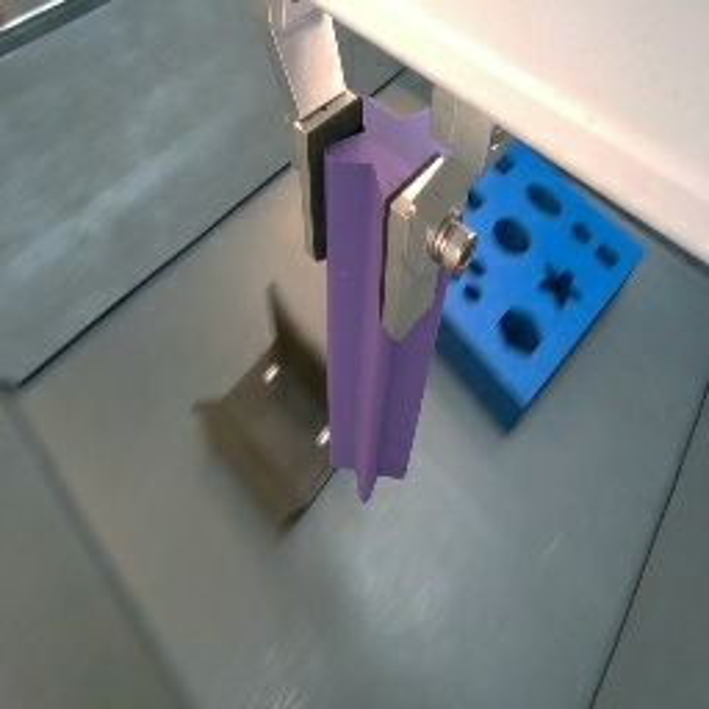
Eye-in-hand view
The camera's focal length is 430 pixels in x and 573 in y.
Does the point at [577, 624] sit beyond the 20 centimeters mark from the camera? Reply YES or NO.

YES

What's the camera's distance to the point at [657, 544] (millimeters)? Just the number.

381

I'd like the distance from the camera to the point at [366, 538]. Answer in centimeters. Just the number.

38.4

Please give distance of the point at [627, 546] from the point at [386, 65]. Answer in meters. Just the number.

0.569

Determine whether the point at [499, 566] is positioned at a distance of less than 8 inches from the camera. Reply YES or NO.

NO

